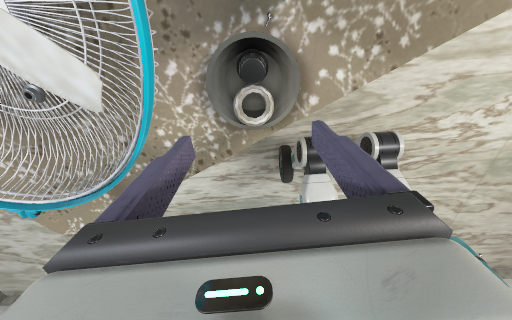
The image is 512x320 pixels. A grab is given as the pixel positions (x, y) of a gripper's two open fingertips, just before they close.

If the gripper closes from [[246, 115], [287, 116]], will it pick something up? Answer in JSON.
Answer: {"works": false, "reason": "finger_hits_object"}

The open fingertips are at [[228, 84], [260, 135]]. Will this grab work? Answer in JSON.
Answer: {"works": true}

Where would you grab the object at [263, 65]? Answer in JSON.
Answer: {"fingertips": [[229, 85], [277, 83]]}

